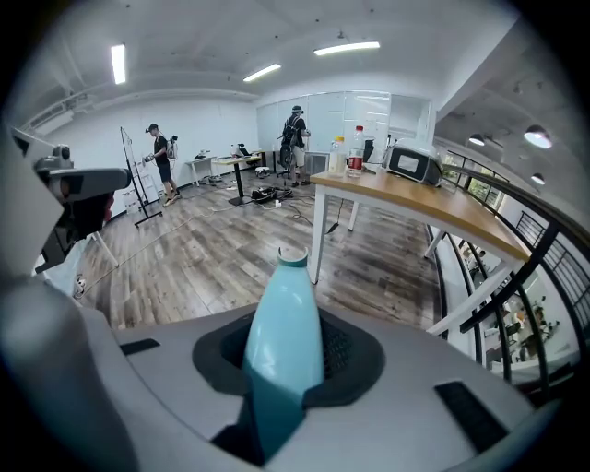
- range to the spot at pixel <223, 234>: 1.56 meters.
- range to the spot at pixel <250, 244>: 1.42 meters.
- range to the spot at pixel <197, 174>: 3.74 meters.
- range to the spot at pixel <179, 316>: 0.74 meters.
